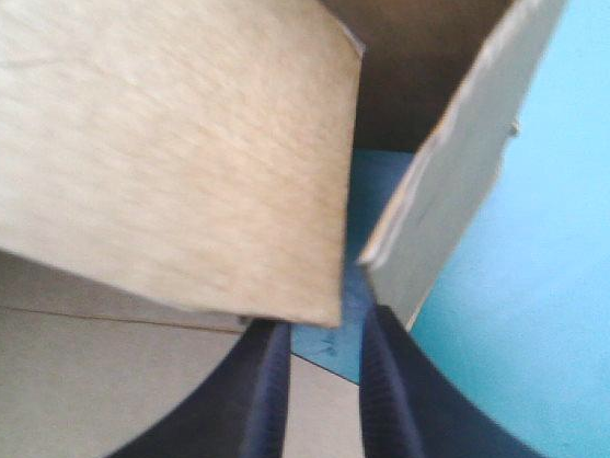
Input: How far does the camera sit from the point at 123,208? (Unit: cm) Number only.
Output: 9.3
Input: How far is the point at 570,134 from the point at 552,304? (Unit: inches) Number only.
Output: 3.1
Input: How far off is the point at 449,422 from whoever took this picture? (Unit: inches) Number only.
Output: 3.0
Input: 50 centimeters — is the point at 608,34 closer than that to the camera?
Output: yes
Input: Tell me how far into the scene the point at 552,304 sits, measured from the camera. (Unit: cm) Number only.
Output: 24.3
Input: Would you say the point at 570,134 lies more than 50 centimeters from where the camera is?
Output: no
